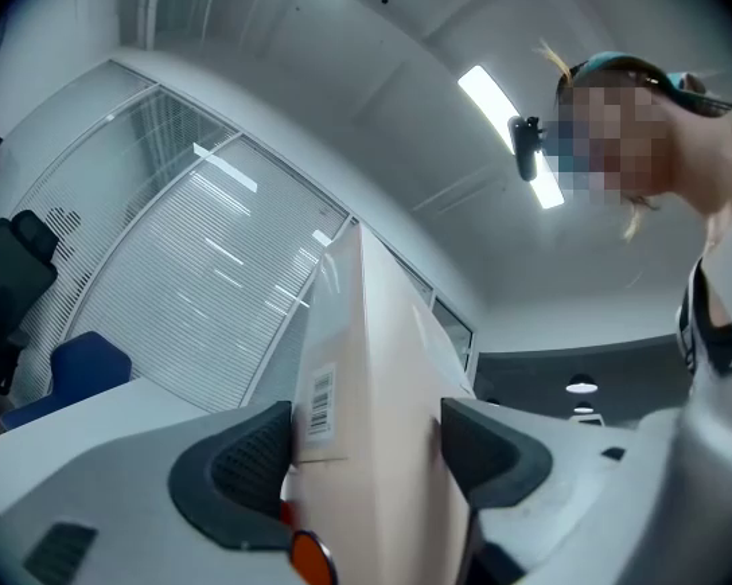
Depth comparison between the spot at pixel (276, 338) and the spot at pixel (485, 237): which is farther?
spot at pixel (485, 237)
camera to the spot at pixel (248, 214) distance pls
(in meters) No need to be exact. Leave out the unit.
1.1
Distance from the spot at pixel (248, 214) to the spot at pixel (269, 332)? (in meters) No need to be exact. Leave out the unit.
0.8
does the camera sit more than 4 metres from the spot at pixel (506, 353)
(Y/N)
N
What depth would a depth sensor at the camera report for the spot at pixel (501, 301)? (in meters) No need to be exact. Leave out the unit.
2.4
